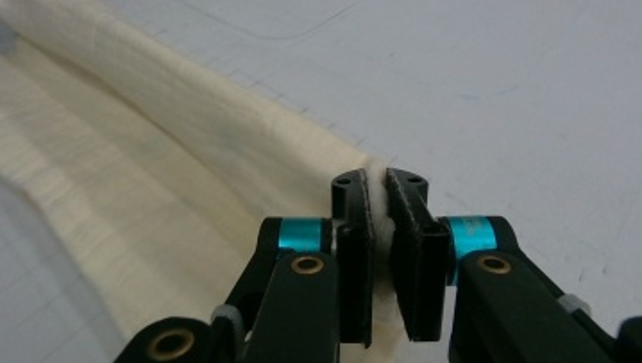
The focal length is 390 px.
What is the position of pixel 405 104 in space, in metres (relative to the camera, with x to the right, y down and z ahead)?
(0.046, -0.042, 0.212)

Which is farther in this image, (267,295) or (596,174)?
(596,174)

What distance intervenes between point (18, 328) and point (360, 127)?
6.48 inches

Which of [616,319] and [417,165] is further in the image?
[417,165]

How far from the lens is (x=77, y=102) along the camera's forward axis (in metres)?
0.229

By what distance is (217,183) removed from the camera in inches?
7.21

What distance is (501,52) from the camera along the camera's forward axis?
23.8cm

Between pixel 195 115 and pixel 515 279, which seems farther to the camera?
pixel 195 115

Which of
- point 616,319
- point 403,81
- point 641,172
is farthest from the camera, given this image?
point 403,81

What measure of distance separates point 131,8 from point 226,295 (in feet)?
0.849

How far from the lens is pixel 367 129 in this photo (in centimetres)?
20.1

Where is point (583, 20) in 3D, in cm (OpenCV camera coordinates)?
(17.9, -10.9, 25.7)

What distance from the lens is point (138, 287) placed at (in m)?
0.152

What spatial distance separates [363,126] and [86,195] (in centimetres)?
13.7

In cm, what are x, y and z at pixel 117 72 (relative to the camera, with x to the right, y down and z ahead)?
(-8.6, -4.6, 16.8)

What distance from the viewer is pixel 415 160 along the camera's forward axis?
0.609ft

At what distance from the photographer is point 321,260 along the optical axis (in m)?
0.071

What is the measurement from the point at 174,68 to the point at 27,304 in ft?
0.348

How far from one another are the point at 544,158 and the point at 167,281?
176mm

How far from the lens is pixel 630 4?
0.268m

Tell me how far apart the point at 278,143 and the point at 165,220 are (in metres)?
0.075

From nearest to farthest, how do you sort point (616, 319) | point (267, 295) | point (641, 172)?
point (267, 295), point (616, 319), point (641, 172)

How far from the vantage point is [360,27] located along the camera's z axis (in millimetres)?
265
